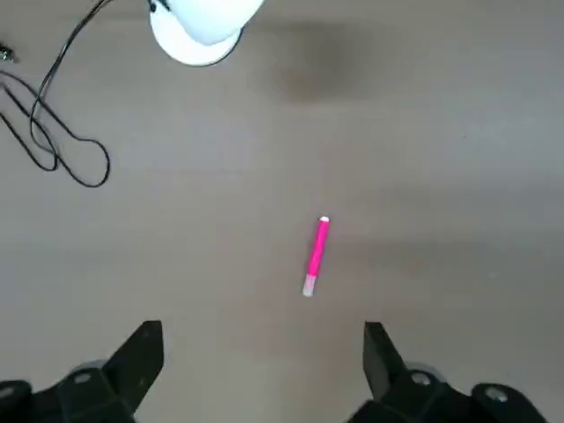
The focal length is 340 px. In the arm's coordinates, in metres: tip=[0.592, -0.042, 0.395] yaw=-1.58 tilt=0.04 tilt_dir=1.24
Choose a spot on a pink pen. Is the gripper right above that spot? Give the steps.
Pink pen: pixel (316, 256)
Where the gripper would land: (292, 220)
Gap right in the picture ≈ 0.038 m
Gap up in the picture ≈ -0.057 m
Picture right, in the arm's axes = (cos(yaw), sin(yaw)) = (cos(-1.58), sin(-1.58)) = (-0.009, -1.000)
Picture up, in the arm's axes = (-sin(yaw), cos(yaw)) = (1.000, -0.009)
Move = gap right × picture right + gap up × picture up = 0.038 × (-0.009, -1.000) + (-0.057) × (1.000, -0.009) = (-0.057, -0.037) m
New position = tip + move = (0.592, -0.042) + (-0.057, -0.037) = (0.535, -0.079) m
Length of the move = √((-0.057)² + (-0.037)²) = 0.068 m
Lined up (within 0.02 m)? 0.068 ≥ 0.02, so no
